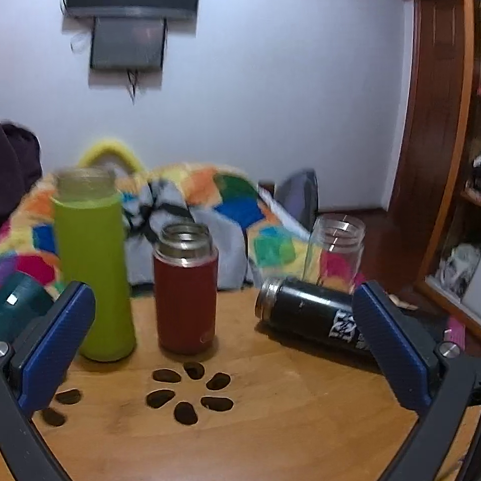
Would a 1.4 inches slot accommodate the red cup @ column 185, row 291 widthwise? (yes/no) No
The object @ column 275, row 424 is how far from the dark teal cup @ column 15, row 314? Tell me briefly. My estimate is 9.7 inches.
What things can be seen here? A green bottle, a red flask, a black bottle on its side, a clear jar, a teal container, a wooden table, a patchwork cover and a wall-mounted screen.
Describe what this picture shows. A gripper reaches over a wooden table holding several bottles, with a colourful patchwork cover and a pale wall behind it.
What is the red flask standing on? the wooden table
